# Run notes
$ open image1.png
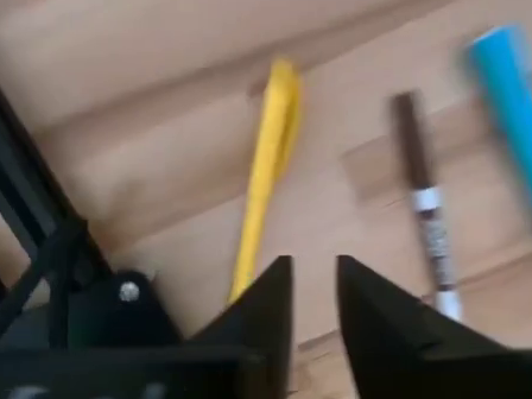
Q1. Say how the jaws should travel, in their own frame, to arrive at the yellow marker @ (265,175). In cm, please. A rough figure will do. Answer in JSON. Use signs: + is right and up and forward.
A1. {"right_cm": -2, "up_cm": 1, "forward_cm": 8}

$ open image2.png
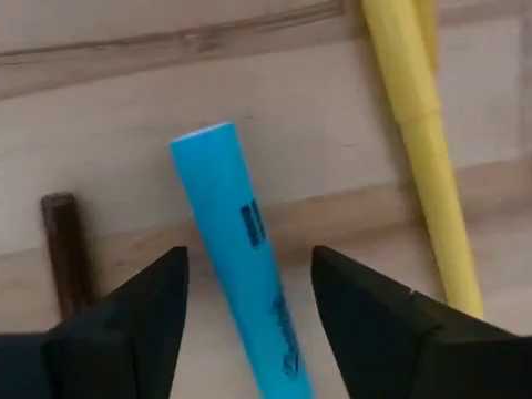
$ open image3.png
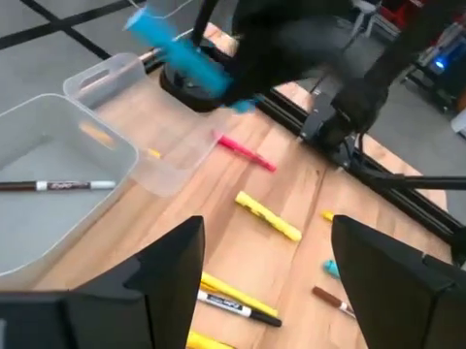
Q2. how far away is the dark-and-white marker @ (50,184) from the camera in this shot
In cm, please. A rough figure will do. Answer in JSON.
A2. {"result_cm": 38}

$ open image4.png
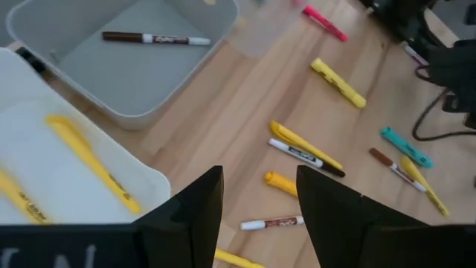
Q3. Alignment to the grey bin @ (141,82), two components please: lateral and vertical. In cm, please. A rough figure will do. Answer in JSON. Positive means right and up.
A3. {"right_cm": -13, "up_cm": 2}

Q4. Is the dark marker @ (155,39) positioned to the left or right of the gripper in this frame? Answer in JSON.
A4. {"result": "left"}

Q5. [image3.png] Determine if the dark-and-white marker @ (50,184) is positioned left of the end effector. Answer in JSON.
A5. {"result": true}

